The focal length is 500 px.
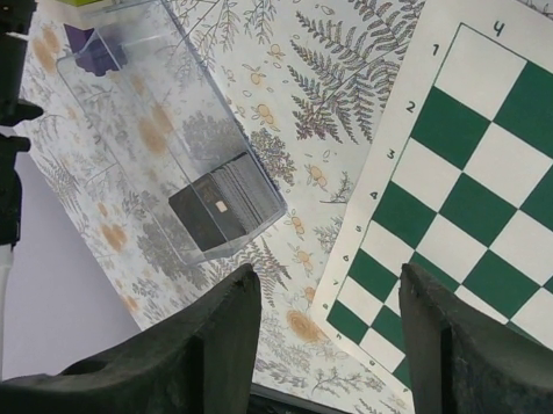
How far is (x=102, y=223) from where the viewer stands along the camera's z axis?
73.5 cm

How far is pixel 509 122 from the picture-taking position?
0.799ft

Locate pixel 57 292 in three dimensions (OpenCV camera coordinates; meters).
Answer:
(-0.367, 0.145, 0.892)

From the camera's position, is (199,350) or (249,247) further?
(249,247)

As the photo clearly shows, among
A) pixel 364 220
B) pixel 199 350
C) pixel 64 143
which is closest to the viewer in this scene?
pixel 199 350

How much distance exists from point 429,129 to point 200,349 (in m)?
0.23

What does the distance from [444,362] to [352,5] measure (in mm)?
235

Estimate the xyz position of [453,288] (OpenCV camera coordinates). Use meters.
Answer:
(0.119, 0.055, 0.326)

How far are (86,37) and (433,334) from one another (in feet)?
1.38

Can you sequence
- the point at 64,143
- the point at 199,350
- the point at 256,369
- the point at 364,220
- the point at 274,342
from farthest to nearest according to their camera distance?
the point at 64,143, the point at 256,369, the point at 274,342, the point at 364,220, the point at 199,350

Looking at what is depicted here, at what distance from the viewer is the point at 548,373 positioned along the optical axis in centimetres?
6.2

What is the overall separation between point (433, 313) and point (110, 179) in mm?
587

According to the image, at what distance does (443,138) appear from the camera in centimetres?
27.6

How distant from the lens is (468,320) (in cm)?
9.3

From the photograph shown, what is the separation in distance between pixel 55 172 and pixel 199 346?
745mm

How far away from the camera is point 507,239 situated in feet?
0.91

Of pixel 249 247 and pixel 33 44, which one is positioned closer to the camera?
pixel 249 247

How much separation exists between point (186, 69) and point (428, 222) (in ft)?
0.75

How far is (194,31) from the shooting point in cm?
38.3

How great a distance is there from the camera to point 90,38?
41.8 cm

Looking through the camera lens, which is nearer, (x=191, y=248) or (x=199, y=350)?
(x=199, y=350)

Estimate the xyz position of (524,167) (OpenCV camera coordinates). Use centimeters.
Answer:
(12.9, -2.1, 24.9)

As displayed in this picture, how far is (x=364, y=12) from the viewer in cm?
27.3
